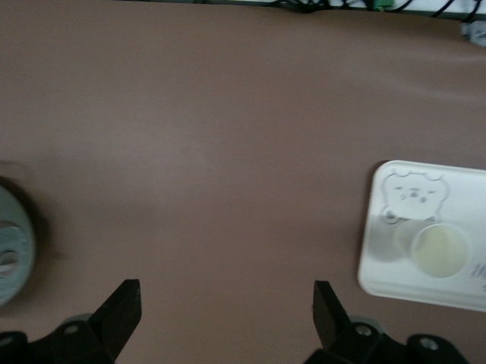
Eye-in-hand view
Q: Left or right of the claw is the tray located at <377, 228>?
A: right
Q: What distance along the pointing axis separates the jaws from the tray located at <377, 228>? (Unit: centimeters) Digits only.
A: 31.3
